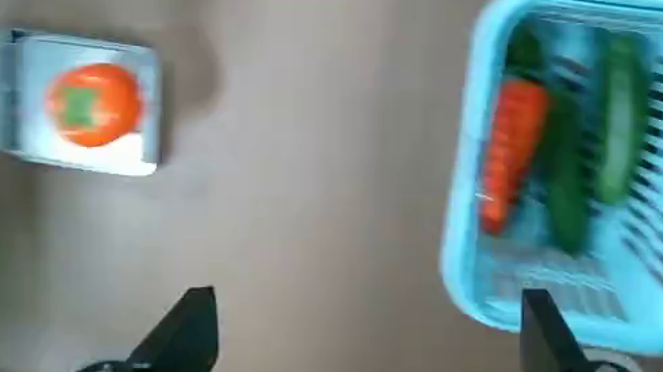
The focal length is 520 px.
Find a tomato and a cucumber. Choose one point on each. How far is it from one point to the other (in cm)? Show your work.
Tomato: pixel (95, 101), depth ≈ 49.2 cm
Cucumber: pixel (623, 76), depth ≈ 49.2 cm
Offset in the image plane ≈ 50.0 cm
Depth offset = 49.2 - 49.2 = 0.0 cm
Total distance = √(offset in the image plane² + depth offset²) = √(50.0² + 0.0²) = 50.0 cm
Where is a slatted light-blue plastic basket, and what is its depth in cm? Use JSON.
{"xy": [635, 297], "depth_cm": 44.9}
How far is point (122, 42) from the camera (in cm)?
58.6
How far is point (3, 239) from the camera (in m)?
0.647
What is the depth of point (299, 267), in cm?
60.4
